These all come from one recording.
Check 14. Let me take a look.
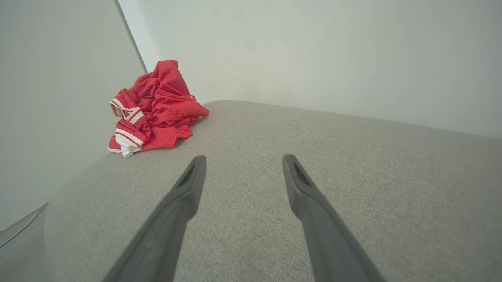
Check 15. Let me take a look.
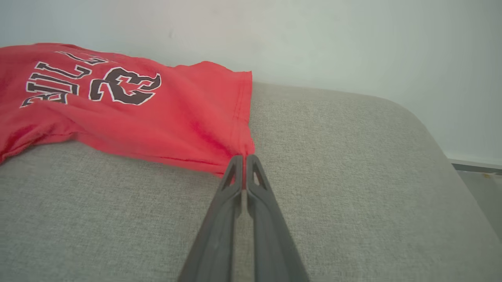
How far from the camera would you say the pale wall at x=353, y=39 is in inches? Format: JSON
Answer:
{"value_in": 14.5}
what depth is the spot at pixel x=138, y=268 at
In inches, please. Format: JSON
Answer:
{"value_in": 5.2}
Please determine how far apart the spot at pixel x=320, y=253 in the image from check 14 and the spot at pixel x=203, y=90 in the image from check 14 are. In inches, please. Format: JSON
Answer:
{"value_in": 36.0}
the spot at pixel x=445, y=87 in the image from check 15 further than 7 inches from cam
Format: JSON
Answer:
{"value": true}
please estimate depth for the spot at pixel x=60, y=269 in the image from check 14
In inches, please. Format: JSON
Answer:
{"value_in": 8.6}
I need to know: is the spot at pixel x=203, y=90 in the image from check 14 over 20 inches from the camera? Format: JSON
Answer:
{"value": true}
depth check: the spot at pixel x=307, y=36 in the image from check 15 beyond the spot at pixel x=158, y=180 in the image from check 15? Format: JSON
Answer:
{"value": true}
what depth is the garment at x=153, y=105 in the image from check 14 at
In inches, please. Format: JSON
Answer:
{"value_in": 16.4}
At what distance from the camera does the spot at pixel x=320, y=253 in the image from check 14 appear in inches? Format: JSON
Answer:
{"value_in": 2.6}
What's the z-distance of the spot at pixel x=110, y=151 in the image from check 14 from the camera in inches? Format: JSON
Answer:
{"value_in": 16.8}
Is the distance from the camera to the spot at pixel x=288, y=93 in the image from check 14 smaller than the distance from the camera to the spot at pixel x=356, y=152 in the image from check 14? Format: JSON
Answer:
{"value": false}
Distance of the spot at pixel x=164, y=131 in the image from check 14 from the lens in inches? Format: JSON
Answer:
{"value_in": 14.5}
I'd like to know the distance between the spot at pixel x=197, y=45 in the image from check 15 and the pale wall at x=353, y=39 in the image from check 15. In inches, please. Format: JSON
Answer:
{"value_in": 12.3}
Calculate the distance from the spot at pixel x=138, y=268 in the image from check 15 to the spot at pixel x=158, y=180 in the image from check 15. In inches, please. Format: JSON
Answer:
{"value_in": 2.8}
